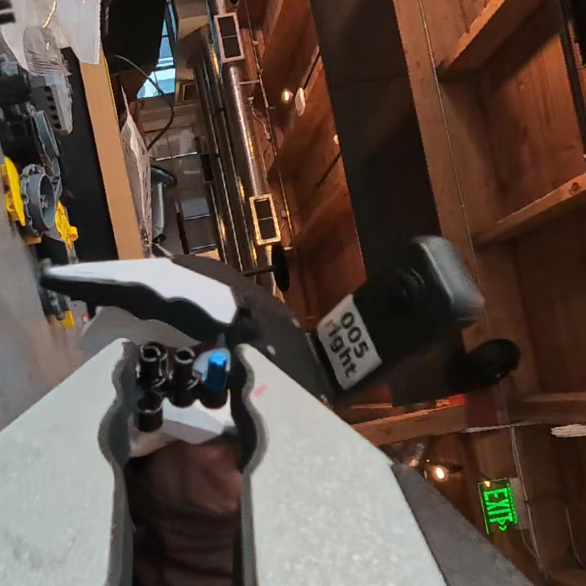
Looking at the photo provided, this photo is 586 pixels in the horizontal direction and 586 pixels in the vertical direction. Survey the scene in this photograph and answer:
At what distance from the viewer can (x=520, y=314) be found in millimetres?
4613

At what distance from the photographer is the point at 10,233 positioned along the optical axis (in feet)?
0.968

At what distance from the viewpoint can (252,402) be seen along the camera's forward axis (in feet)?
0.350

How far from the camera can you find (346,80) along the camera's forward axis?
15.537ft

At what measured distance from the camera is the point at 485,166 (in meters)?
4.809
